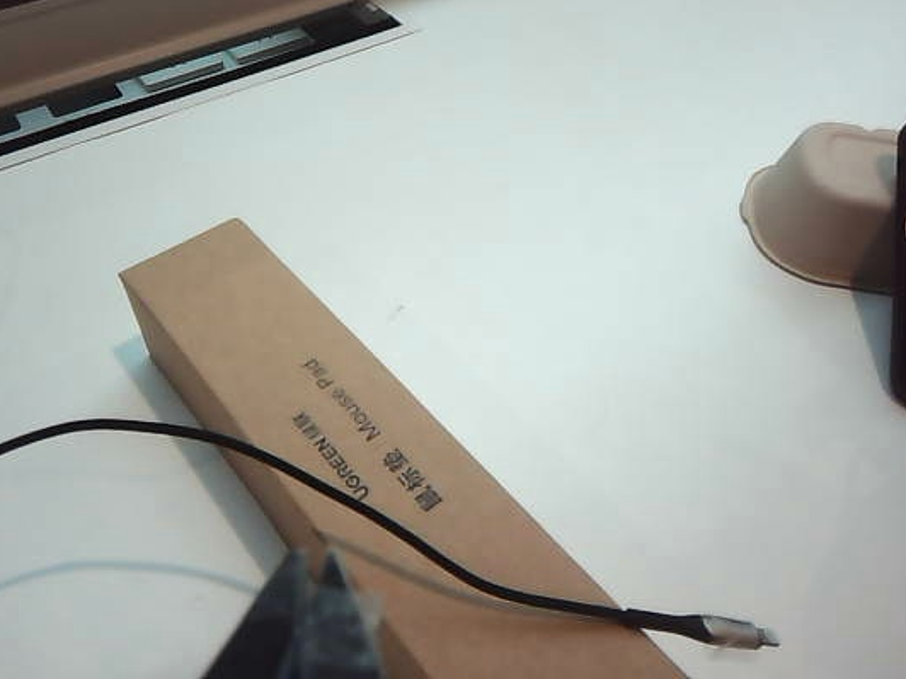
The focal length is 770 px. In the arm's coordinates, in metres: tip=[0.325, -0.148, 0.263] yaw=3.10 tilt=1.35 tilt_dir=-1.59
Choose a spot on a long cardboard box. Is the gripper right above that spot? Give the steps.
Long cardboard box: pixel (390, 484)
Where the gripper would land: below the image
Gap right in the image ≈ 0.000 m
Gap up in the image ≈ 0.118 m
Image right, in the arm's axes = (cos(yaw), sin(yaw)) = (cos(3.10), sin(3.10)) = (-0.999, 0.042)
Image up, in the arm's axes = (-sin(yaw), cos(yaw)) = (-0.042, -0.999)
Move = gap right × image right + gap up × image up = 0.000 × (-0.999, 0.042) + 0.118 × (-0.042, -0.999) = (-0.005, -0.118) m
New position = tip + move = (0.325, -0.148) + (-0.005, -0.118) = (0.320, -0.266) m
Length of the move = √((-0.005)² + (-0.118)²) = 0.118 m
Lined up (within 0.02 m)? 0.118 ≥ 0.02, so no
